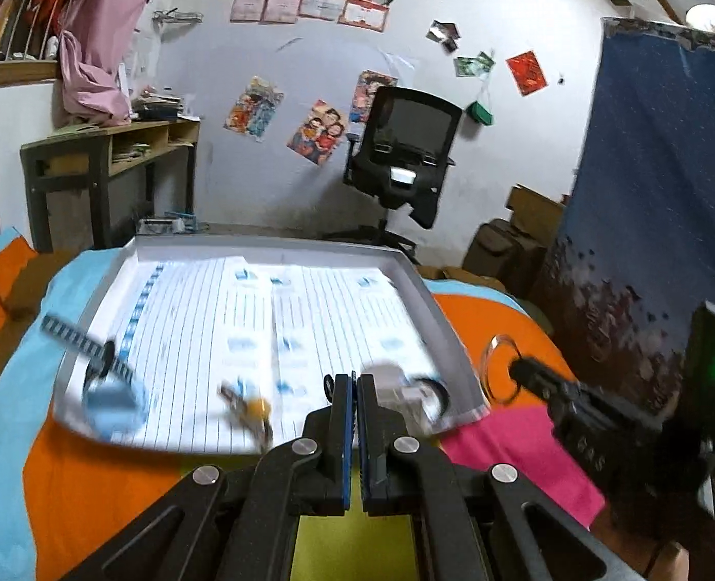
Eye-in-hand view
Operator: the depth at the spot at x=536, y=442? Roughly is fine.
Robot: The depth is 28cm.
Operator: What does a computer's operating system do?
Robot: It manages the computer's hardware and lets other programs run on it.
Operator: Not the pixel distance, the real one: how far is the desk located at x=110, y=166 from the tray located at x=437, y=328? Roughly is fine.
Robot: Around 100cm.
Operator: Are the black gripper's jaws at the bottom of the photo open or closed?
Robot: Closed, or very nearly
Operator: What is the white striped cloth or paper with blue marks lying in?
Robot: A grey-rimmed tray
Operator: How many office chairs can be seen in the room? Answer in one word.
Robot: One
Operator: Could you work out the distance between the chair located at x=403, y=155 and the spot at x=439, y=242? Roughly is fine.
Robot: That's roughly 106cm.
